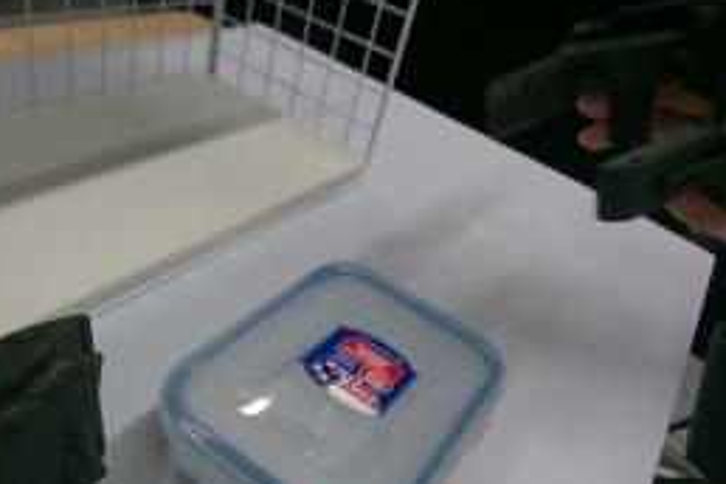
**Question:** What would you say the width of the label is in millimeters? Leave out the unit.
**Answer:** 36

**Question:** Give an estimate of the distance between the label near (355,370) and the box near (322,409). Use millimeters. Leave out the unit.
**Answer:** 24

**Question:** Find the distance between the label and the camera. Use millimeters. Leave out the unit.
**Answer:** 223

